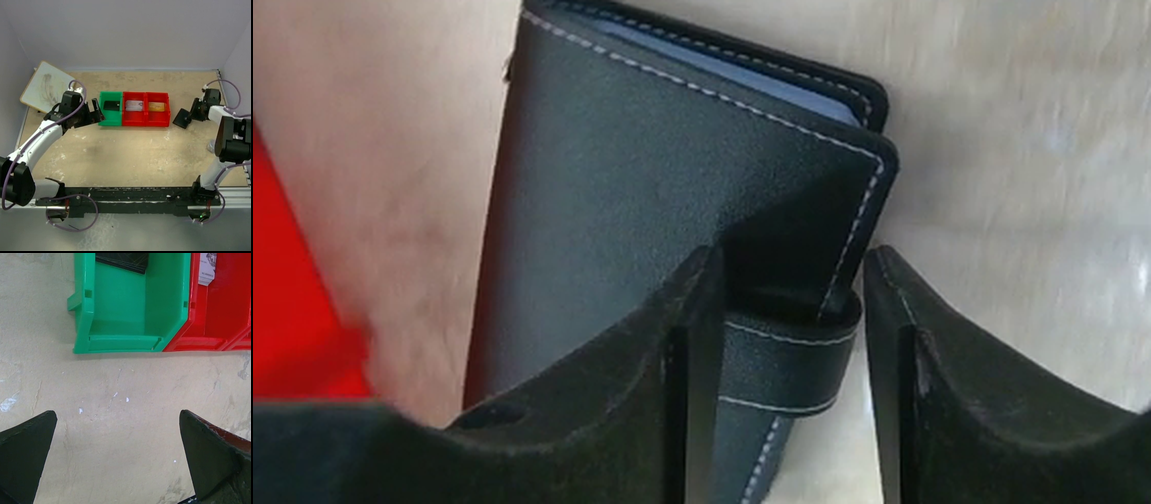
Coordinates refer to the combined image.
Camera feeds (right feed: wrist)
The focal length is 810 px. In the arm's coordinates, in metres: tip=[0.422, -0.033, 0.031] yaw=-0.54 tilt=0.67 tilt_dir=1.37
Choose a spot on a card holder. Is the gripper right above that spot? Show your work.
Card holder: pixel (621, 186)
Where the gripper would land: (792, 260)
Offset right in the image ≈ -0.032 m
Offset up in the image ≈ 0.013 m
Image right, in the arm's axes = (cos(yaw), sin(yaw)) = (cos(-0.54), sin(-0.54)) = (0.858, -0.514)
Image up, in the arm's axes = (-sin(yaw), cos(yaw)) = (0.514, 0.858)
Move = offset right × image right + offset up × image up = -0.032 × (0.858, -0.514) + 0.013 × (0.514, 0.858) = (-0.021, 0.028) m
Goal = tip + move = (0.422, -0.033) + (-0.021, 0.028) = (0.401, -0.005) m
Length of the move = √((-0.021)² + 0.028²) = 0.035 m
Lined up (within 0.02 m)? 0.035 ≥ 0.02, so no
